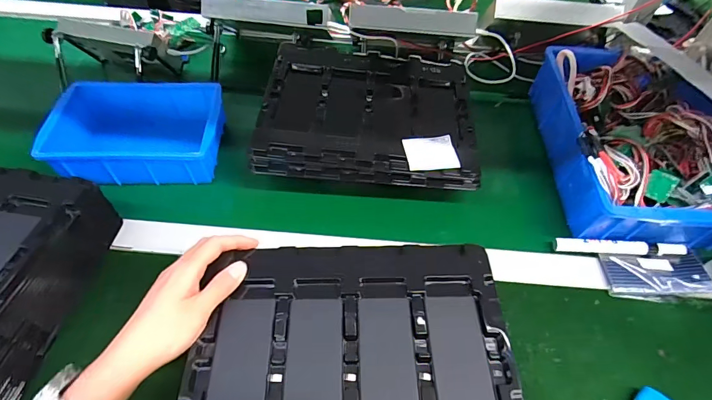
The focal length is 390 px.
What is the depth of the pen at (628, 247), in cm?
45.4
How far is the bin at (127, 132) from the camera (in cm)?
51.4
